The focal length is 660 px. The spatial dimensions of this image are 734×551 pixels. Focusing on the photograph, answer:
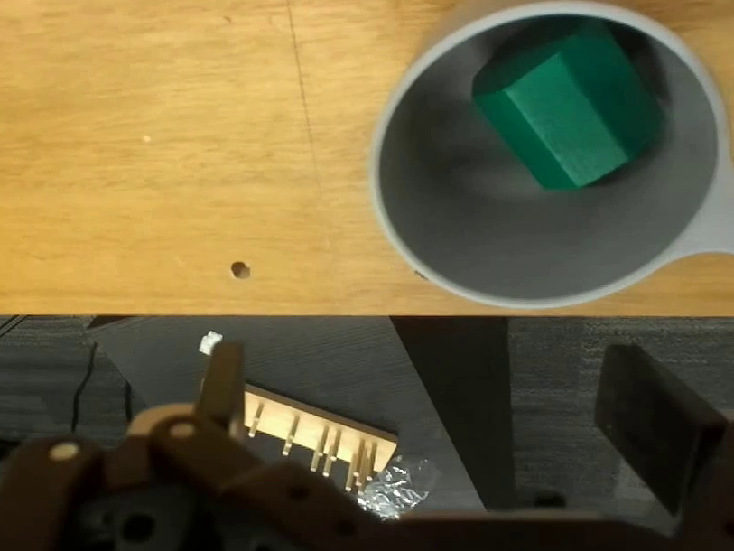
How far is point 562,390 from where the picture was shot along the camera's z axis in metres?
1.254

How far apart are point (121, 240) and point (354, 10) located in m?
0.141

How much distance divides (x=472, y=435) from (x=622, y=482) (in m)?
0.755

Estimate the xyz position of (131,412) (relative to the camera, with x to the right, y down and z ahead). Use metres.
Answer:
(-0.540, 0.314, 1.463)

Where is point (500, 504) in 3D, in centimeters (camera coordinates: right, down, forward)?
(15.8, 27.4, 80.8)

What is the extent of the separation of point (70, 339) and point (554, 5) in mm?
1397

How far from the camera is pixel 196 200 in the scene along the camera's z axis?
0.263 metres

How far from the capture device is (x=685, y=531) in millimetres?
87

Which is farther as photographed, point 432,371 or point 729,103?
point 432,371

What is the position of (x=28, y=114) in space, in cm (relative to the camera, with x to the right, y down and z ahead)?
(-13.3, -6.4, 24.9)

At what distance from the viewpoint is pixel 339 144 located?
0.241 meters

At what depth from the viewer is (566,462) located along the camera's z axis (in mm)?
1363

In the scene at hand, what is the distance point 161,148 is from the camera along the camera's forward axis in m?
0.251

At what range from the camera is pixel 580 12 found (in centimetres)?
14.4

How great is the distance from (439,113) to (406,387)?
0.453m

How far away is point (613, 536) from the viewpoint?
96 mm

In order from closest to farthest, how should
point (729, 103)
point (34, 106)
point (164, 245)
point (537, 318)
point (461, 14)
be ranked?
point (461, 14) → point (729, 103) → point (34, 106) → point (164, 245) → point (537, 318)

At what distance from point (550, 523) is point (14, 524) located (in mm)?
75

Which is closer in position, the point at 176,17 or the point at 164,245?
the point at 176,17

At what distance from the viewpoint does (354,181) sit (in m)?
0.249

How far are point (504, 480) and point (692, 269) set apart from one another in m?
0.665

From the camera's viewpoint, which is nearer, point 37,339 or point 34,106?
point 34,106

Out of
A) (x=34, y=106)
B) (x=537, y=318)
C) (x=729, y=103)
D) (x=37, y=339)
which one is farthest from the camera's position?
(x=37, y=339)
